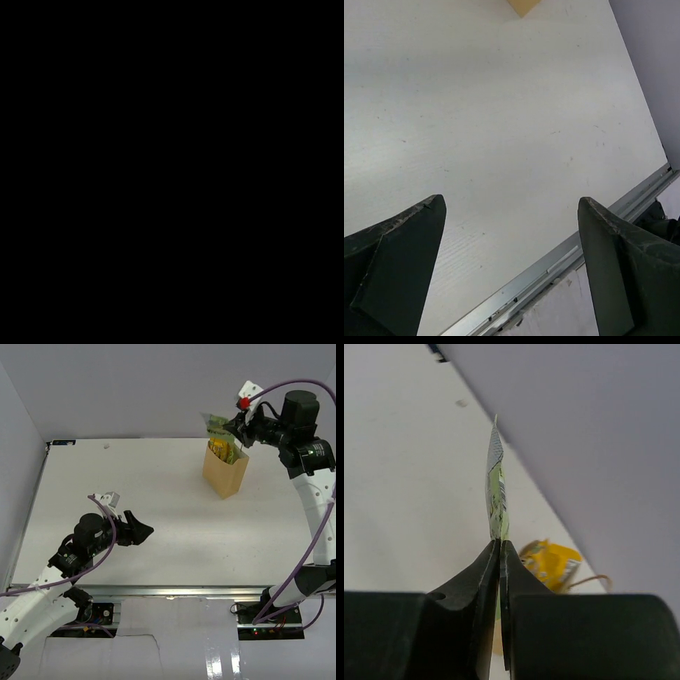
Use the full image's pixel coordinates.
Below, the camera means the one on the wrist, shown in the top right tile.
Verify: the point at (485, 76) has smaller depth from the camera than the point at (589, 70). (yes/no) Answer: yes
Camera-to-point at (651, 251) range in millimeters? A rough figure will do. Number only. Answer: 75
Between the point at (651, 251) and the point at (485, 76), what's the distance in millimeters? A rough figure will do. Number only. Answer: 363
